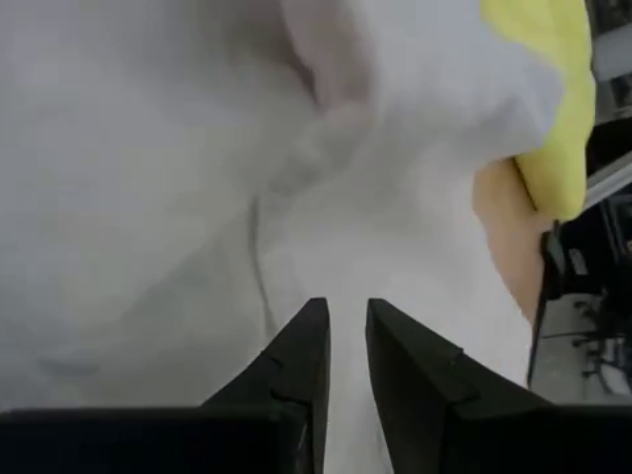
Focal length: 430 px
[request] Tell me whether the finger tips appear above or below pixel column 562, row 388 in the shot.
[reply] Above
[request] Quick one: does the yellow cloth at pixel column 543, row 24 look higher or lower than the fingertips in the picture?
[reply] Higher
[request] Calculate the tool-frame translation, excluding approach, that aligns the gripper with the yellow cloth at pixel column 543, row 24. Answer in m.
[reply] Right by 0.151 meters / up by 0.097 meters
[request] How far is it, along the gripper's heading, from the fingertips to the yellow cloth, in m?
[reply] 0.237 meters
